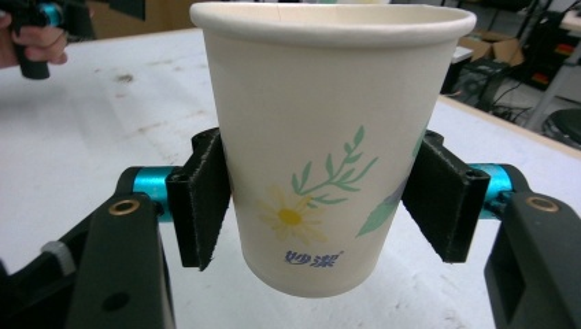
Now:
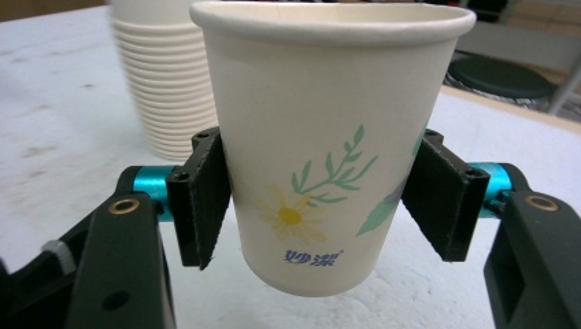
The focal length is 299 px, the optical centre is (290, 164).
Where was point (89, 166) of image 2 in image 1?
hidden
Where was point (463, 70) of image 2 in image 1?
[570, 123]
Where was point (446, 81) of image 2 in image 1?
[548, 132]
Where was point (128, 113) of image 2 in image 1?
hidden
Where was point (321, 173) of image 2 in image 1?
moved
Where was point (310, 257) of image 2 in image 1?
moved
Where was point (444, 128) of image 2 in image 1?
[567, 192]
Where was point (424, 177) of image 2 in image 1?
on the gripper
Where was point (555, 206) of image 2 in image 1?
on the gripper
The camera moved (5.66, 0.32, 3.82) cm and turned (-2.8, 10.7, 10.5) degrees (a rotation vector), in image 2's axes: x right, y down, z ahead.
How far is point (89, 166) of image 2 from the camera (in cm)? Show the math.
Match in image 1: hidden, so can't triangulate
Depth by eye ≈ 22.3 cm
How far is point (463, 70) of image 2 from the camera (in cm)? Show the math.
Match in image 1: (570, 123)
Lens distortion: small
Corrected for the turn = (570, 123) rotated by (2.8, -10.7, -10.5) degrees = (471, 75)
Shift in x = 471 - 463 = 8 px, too small to triangulate
Depth by eye ≈ 95.8 cm
